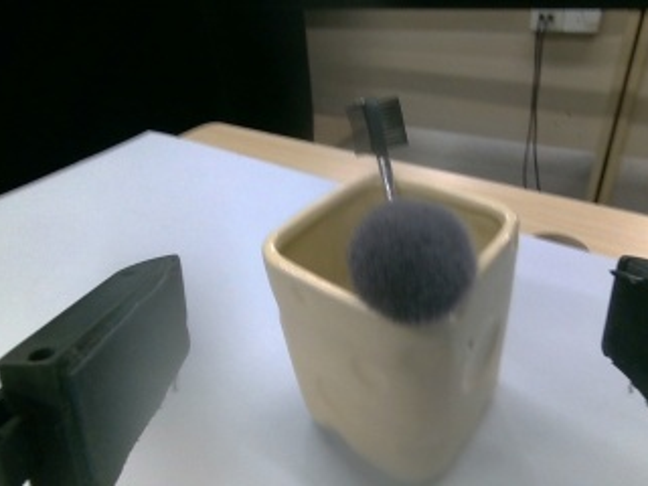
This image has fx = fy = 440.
What is the distance between the camera and pixel (638, 63)?
A: 26.7 inches
B: 16.9 inches
C: 66.7 inches
D: 42.2 inches
D
please estimate depth for pixel (286, 114)
A: 30.3 inches
B: 53.1 inches
B
what depth is pixel (173, 432) at
A: 9.3 inches
B: 17.1 inches
C: 5.1 inches
D: 2.8 inches
A
Find the distance between pixel (132, 181) and the camera.
A: 19.9 inches
B: 9.4 inches
A
